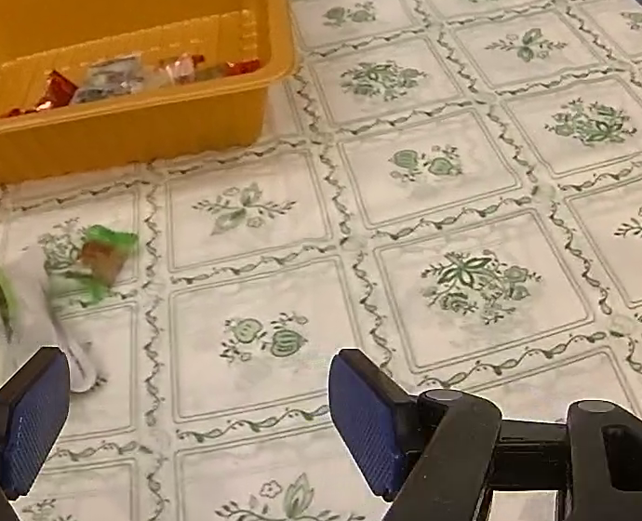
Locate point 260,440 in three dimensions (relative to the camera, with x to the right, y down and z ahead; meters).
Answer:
(-0.023, 0.073, 0.275)

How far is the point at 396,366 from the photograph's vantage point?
29.0cm

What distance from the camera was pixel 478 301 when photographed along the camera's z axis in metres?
0.306

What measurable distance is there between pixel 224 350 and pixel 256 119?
0.144m

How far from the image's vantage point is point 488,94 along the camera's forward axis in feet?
1.327

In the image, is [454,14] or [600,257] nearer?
[600,257]

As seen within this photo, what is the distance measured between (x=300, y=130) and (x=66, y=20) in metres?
0.234

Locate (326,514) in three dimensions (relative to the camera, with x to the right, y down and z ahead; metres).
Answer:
(0.004, 0.095, 0.250)

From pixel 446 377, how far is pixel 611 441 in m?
0.199

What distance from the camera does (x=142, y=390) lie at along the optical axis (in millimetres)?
298

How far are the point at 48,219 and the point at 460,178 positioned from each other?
9.21 inches

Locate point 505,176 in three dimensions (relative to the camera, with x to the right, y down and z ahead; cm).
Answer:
(9.8, -4.2, 35.6)

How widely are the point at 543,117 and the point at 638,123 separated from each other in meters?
0.058

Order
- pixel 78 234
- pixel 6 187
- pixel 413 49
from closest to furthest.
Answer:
pixel 78 234 → pixel 6 187 → pixel 413 49

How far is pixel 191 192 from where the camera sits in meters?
0.382

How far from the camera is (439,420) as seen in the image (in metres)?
0.098

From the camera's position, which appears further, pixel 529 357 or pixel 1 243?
pixel 1 243

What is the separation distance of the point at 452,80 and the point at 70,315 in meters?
0.265

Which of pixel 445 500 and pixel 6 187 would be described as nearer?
pixel 445 500

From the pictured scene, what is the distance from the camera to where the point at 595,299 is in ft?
0.972

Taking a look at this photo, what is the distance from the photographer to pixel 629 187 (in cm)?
33.7

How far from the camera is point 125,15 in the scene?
0.500m

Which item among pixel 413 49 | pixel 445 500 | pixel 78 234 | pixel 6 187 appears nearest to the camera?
pixel 445 500
